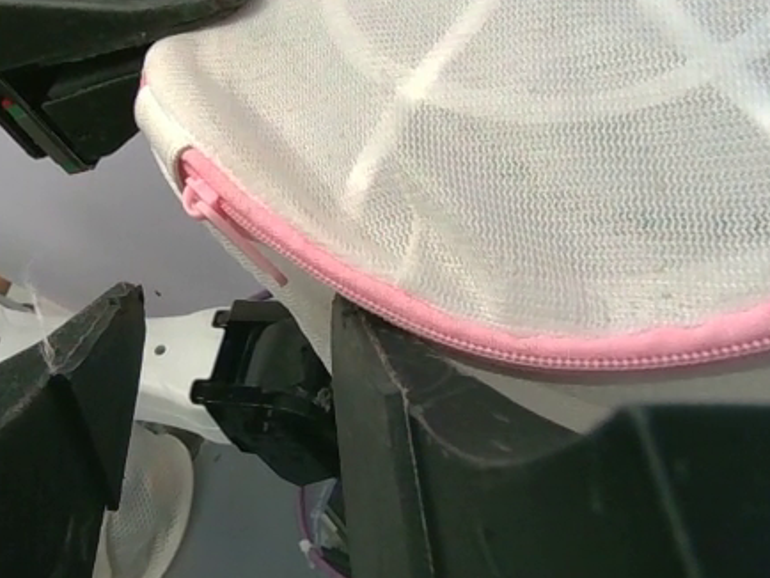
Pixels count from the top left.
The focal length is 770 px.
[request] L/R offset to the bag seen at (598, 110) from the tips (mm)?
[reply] 62 mm to the right
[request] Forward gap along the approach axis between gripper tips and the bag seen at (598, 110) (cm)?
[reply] 1.2 cm
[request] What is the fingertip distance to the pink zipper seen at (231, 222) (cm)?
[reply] 2.1 cm
